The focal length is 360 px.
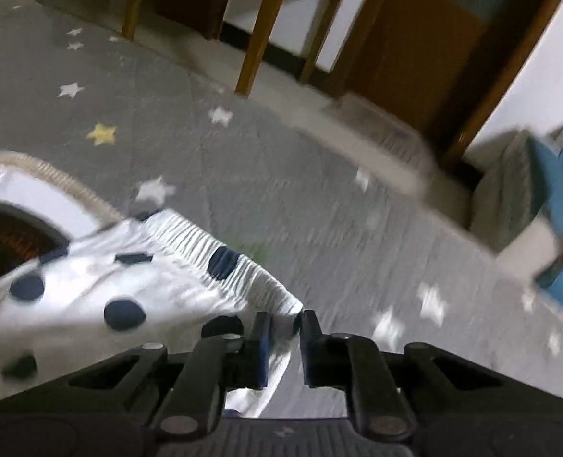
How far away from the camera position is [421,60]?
5.741ft

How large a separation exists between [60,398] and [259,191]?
21.0 centimetres

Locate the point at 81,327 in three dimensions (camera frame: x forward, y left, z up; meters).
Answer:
(0.131, 0.085, -0.042)

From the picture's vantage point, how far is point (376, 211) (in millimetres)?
282

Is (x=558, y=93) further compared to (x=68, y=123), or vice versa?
(x=558, y=93)

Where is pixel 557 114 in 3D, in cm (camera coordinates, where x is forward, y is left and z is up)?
(133.4, -139.9, 58.7)

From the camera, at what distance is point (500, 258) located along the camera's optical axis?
105.3cm

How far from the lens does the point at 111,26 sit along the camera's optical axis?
1.811 m

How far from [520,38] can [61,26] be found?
6.632ft

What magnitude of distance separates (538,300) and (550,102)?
1.668 meters

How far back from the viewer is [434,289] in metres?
0.245

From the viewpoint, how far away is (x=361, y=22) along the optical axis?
5.339 ft

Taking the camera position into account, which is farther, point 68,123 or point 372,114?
point 372,114

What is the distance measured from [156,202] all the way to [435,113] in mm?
2054

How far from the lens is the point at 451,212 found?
5.167 feet

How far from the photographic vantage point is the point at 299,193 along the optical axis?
0.869 feet

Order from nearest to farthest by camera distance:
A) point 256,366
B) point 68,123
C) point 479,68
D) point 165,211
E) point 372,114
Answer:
point 256,366
point 165,211
point 68,123
point 479,68
point 372,114

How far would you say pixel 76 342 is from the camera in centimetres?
12.6

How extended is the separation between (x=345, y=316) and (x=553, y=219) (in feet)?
3.423

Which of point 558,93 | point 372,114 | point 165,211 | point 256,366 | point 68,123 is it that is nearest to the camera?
point 256,366

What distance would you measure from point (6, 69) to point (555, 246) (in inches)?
53.64

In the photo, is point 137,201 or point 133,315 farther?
point 137,201

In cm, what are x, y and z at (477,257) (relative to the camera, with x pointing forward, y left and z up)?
(29.0, -17.9, -2.5)
